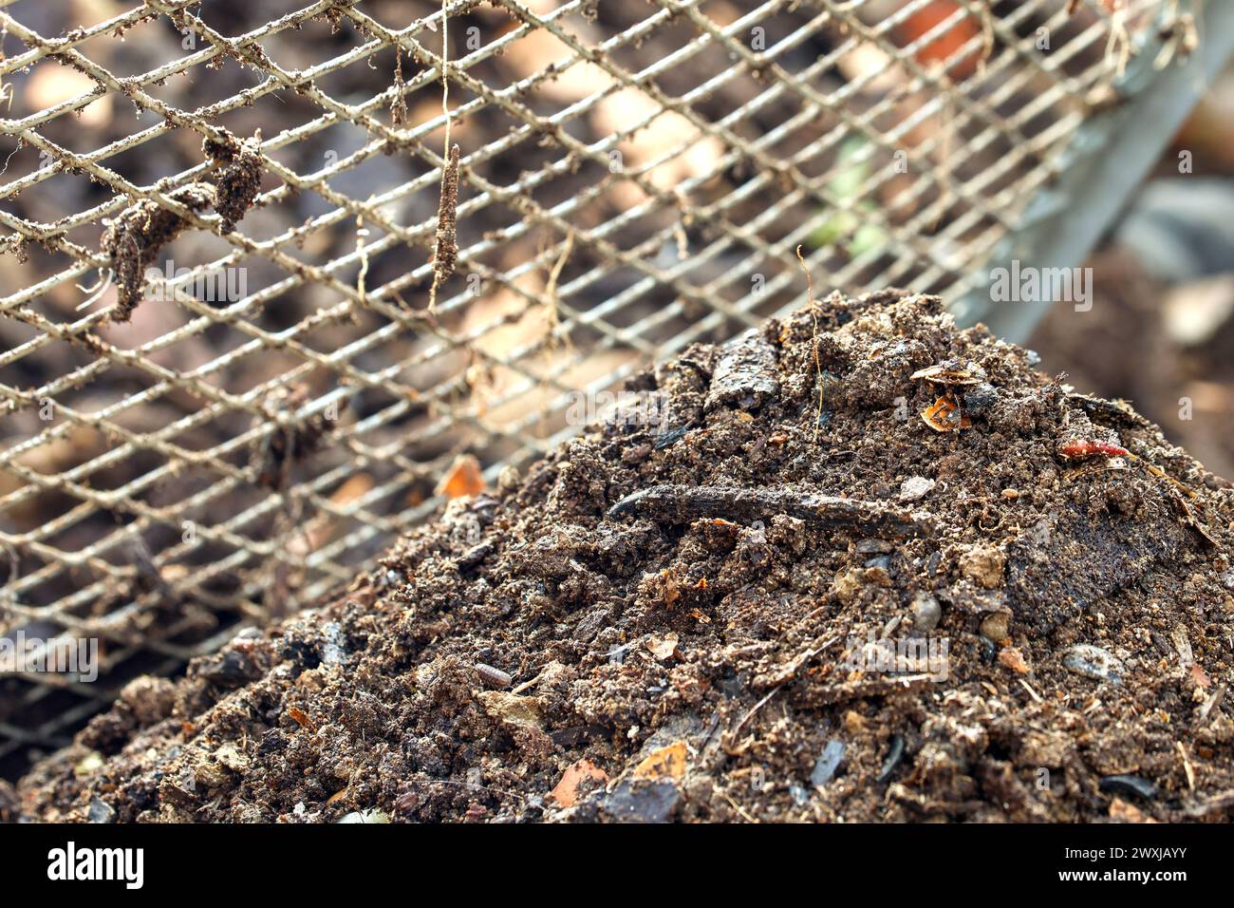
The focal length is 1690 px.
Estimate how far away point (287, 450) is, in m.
0.698
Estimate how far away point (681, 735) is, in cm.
49.6
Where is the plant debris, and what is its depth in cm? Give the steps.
Position in the image: (165, 224)
Opposite edges: (109, 312), (259, 140)
Size in pixels = √((259 − 109)² + (312 − 140)²) = 228 px
Physical size ≈ 7.8 cm
Depth = focal length × physical size ÷ size in pixels = 1690 × 7.8 ÷ 228 = 57.8 cm
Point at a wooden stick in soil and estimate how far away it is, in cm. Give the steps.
Position in the image: (769, 508)
Opposite edges: (613, 505), (932, 518)
Size in pixels = √((932 − 613)² + (518 − 505)²) = 319 px
Physical size ≈ 10.1 cm
Depth = focal length × physical size ÷ size in pixels = 1690 × 10.1 ÷ 319 = 53.5 cm
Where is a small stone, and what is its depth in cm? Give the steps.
Position in the image: (642, 802)
Opposite edges: (604, 805), (680, 798)
Size in pixels = √((680 − 604)² + (805 − 798)²) = 76 px
Physical size ≈ 2.2 cm
Depth = focal length × physical size ÷ size in pixels = 1690 × 2.2 ÷ 76 = 48.9 cm
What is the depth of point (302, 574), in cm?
75.7
